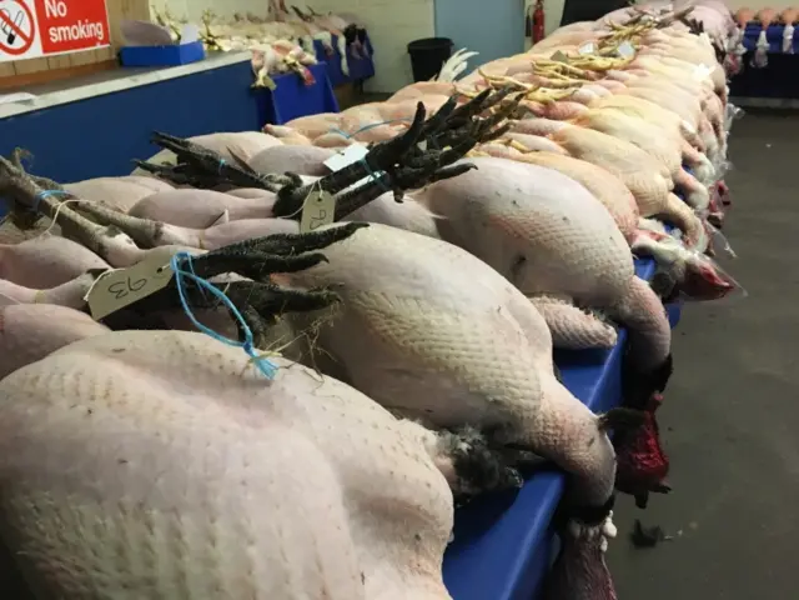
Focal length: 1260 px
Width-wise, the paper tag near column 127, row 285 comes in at 4 cm.
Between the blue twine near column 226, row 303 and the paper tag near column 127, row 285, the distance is 16 cm.
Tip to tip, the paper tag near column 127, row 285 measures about 10 cm.
